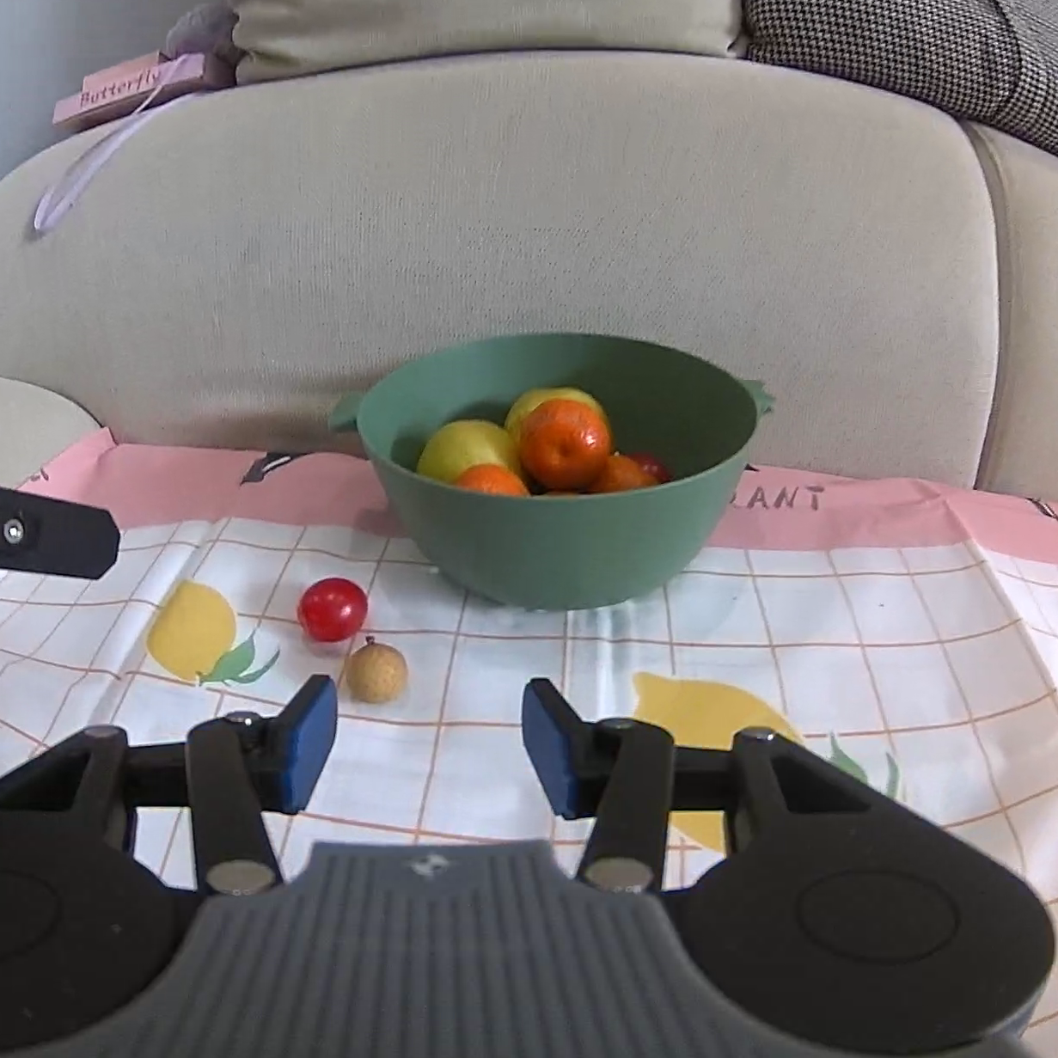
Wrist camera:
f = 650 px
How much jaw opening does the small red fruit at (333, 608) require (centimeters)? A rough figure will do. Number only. 3
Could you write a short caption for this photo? A gripper reaches toward fruit on a lemon-print cloth.
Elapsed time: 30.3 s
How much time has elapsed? 30.3 s have elapsed.
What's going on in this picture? A black two-fingered gripper is positioned over a lemon-print checked cloth, facing a green bowl of fruit with a round red fruit and a small tan one lying outside it.
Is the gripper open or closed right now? The gripper is open.
